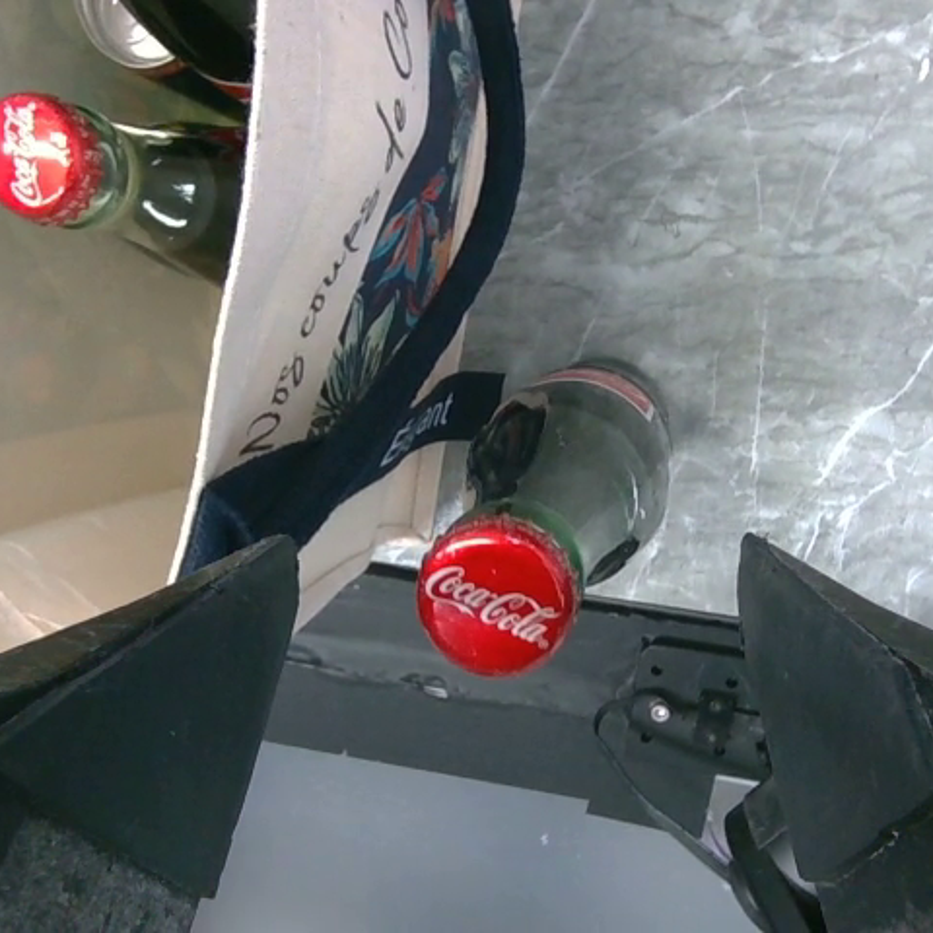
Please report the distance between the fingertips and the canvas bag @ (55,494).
approximately 26 centimeters
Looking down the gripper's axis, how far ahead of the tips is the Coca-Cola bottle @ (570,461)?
approximately 4 centimeters
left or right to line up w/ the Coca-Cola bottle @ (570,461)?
right
